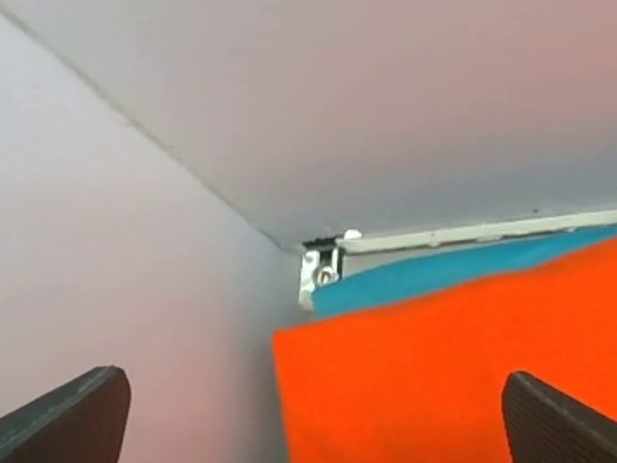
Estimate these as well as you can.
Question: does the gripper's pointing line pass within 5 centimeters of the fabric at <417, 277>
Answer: no

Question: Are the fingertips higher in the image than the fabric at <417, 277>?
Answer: No.

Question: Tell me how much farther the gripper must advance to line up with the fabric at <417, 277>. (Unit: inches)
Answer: Moving straight along its axis, the tool tip reaches the level of the fabric at <417, 277> after 4.8 inches.

